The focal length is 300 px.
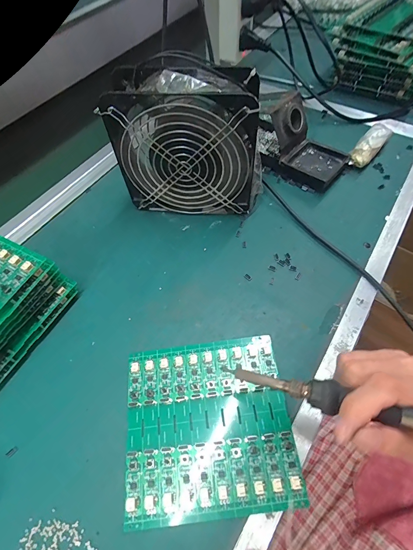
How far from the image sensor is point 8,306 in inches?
10.15

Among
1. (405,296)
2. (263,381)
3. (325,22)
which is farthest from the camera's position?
(405,296)

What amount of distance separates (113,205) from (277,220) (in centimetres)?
21.6

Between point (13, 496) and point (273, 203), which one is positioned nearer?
point (13, 496)

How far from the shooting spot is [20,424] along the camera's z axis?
10.47 inches

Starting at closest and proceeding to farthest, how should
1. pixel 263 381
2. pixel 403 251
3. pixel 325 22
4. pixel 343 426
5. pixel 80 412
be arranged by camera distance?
pixel 343 426 → pixel 263 381 → pixel 80 412 → pixel 325 22 → pixel 403 251

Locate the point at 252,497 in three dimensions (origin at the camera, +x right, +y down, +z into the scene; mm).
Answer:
(35, 171, 229)

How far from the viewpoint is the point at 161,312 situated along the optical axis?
12.57 inches

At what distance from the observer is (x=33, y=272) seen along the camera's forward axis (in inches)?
10.53

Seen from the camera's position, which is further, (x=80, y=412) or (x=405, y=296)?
(x=405, y=296)

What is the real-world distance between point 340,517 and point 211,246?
13.33 inches

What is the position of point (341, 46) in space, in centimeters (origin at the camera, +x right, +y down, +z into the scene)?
(20.8, -35.2, 45.9)

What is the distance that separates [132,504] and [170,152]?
0.31m

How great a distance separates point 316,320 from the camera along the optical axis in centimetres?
30.8

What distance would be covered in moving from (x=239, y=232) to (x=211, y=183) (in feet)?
0.23

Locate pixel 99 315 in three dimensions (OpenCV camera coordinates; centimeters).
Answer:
(-11.4, 4.3, 31.9)

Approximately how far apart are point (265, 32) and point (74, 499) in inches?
33.41

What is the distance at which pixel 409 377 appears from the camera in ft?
0.64

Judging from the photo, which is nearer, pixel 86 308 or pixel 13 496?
pixel 13 496

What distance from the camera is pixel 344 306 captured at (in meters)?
0.31

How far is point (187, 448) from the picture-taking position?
245mm

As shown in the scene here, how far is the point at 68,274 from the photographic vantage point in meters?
0.34

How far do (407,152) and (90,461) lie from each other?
0.54 m
